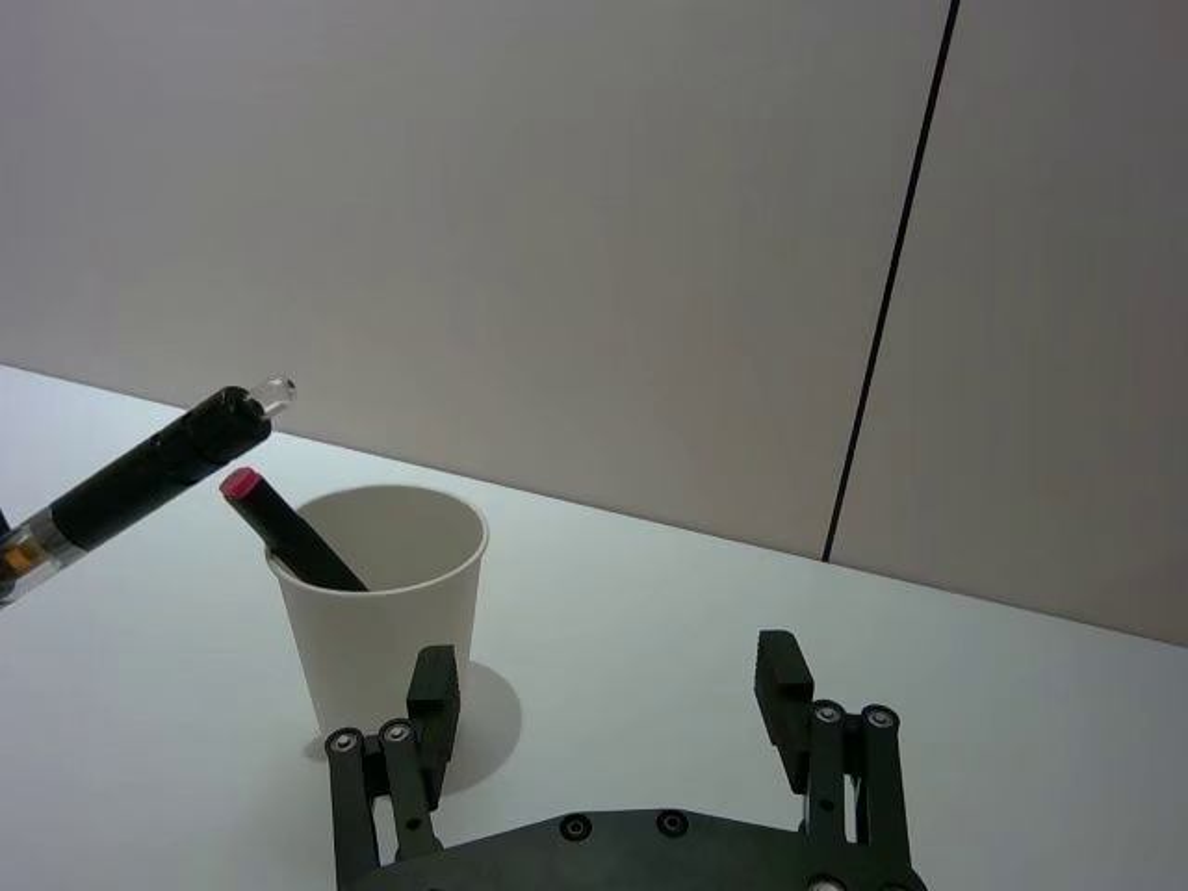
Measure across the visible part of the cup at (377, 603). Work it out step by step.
Real size ≈ 7.7 cm
Endpoints: (292, 631), (478, 572)
Apparent size = √((478 − 292)² + (631 − 572)²) = 195 px
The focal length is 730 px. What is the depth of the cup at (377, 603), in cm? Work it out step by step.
Depth = focal length × real size / apparent size = 730 × 7.7 / 195 = 28.8 cm
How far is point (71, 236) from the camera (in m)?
0.609
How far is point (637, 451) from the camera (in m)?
0.537
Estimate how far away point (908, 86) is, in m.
0.393
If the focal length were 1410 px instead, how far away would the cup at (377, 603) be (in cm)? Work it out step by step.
Depth = focal length × real size / apparent size = 1410 × 7.7 / 195 = 55.7 cm
